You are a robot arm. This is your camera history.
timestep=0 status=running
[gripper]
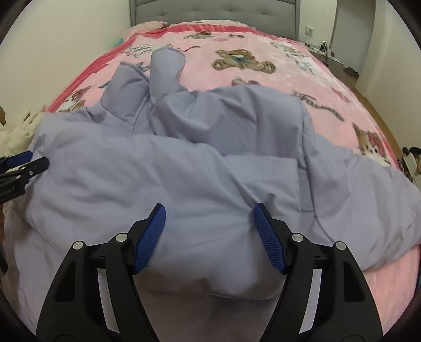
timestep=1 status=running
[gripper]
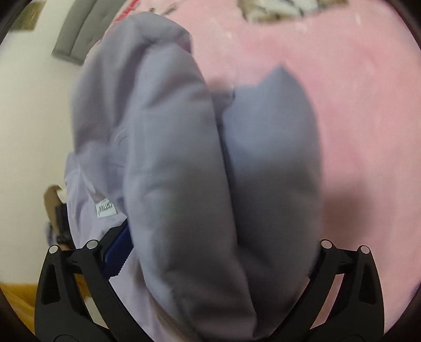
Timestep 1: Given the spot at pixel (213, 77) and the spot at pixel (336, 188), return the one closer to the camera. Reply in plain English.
Depth-wise, of the spot at pixel (213, 77) and the spot at pixel (336, 188), the nearer is the spot at pixel (336, 188).
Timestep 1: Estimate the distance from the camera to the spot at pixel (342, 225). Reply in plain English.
The spot at pixel (342, 225) has a depth from the camera of 3 in.
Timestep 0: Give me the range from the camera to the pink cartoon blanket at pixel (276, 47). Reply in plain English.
The distance from the camera to the pink cartoon blanket at pixel (276, 47) is 23 in.
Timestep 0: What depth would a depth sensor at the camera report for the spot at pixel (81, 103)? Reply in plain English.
The distance between the lens and the spot at pixel (81, 103) is 13 in.
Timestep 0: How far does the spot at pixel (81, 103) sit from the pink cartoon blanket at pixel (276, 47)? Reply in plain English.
The spot at pixel (81, 103) lies at a distance from the pink cartoon blanket at pixel (276, 47) of about 33 in.
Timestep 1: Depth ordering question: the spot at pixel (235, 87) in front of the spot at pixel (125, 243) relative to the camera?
No
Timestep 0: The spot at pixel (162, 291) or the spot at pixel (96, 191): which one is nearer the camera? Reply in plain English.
Out of the spot at pixel (162, 291) and the spot at pixel (96, 191), closest to the camera is the spot at pixel (162, 291).
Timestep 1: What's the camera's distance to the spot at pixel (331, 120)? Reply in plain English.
The spot at pixel (331, 120) has a depth from the camera of 4 in.
